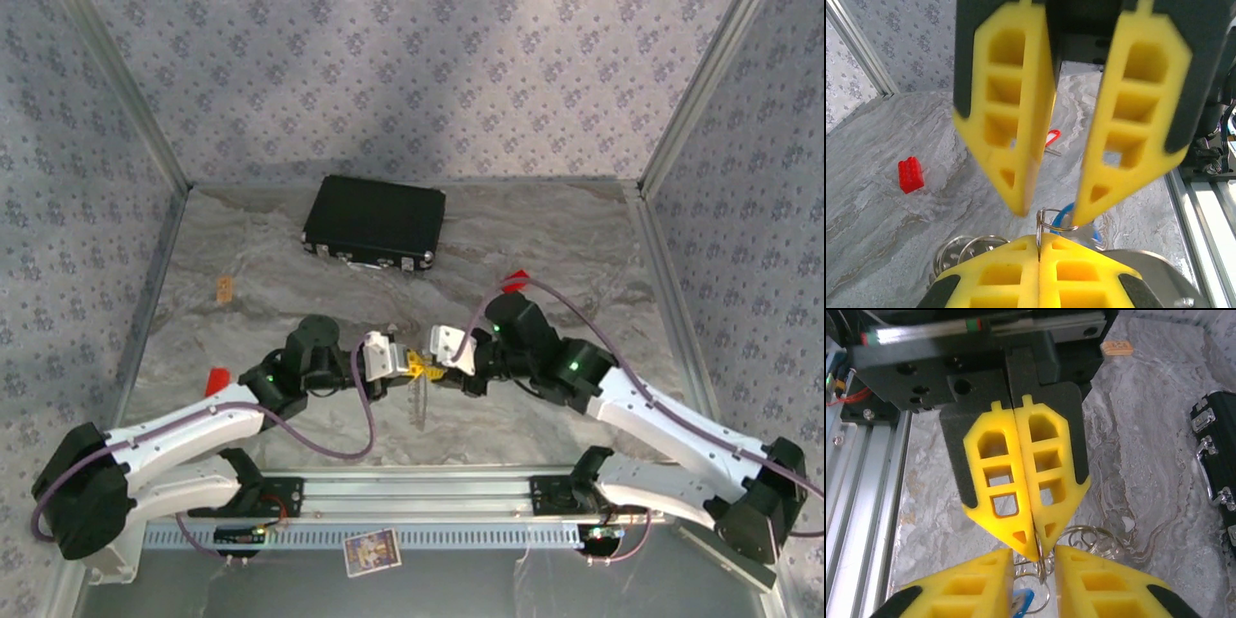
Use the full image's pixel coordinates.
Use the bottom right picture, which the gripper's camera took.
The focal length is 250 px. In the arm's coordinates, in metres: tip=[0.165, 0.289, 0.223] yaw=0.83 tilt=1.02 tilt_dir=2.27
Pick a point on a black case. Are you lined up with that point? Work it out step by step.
Black case: pixel (1218, 458)
Where the gripper would land if lowered vertically: (1032, 561)
Error right in the image ≈ 0.329 m
Error up in the image ≈ 0.190 m
Image right, in the arm's axes = (cos(yaw), sin(yaw)) = (cos(0.83), sin(0.83)) = (0.675, 0.738)
Image up, in the arm's axes = (-sin(yaw), cos(yaw)) = (-0.738, 0.675)
Move = error right · image right + error up · image up = 0.329 · (0.675, 0.738) + 0.190 · (-0.738, 0.675) = (0.082, 0.371) m
Target = tip + move = (0.165, 0.289) + (0.082, 0.371) = (0.247, 0.660) m
Length of the move = √(0.082² + 0.371²) = 0.380 m
Lined up (within 0.02 m)? 0.380 ≥ 0.02, so no
